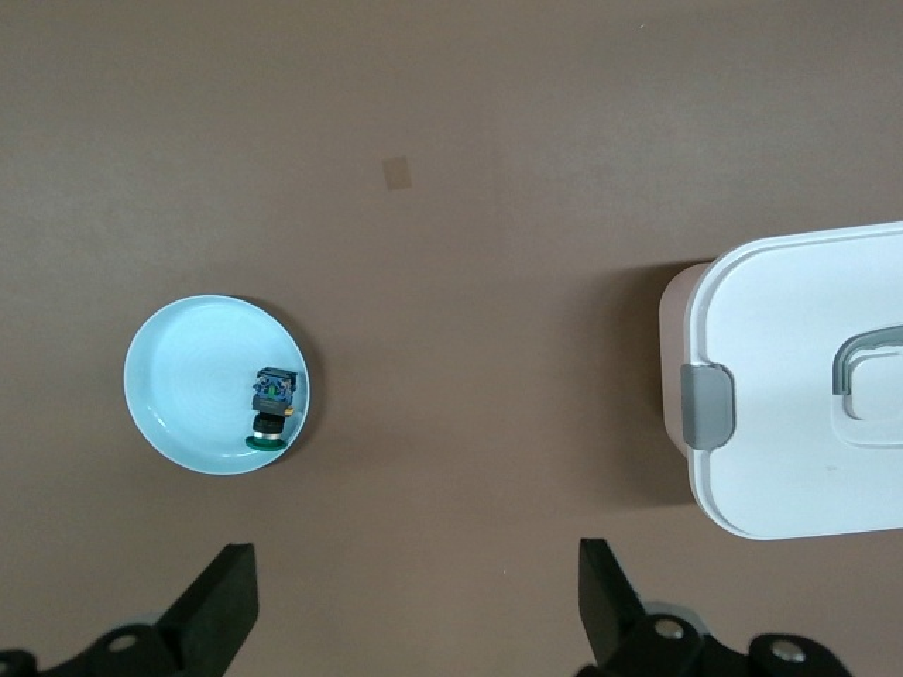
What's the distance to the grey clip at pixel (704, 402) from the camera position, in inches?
15.9 in
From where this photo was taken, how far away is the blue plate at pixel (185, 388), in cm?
55.9 cm
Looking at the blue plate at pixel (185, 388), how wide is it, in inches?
7.3 in
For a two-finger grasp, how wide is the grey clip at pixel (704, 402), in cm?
3.7 cm
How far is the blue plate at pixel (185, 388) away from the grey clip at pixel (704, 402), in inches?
19.2 in
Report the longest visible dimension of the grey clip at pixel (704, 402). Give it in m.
0.066 m
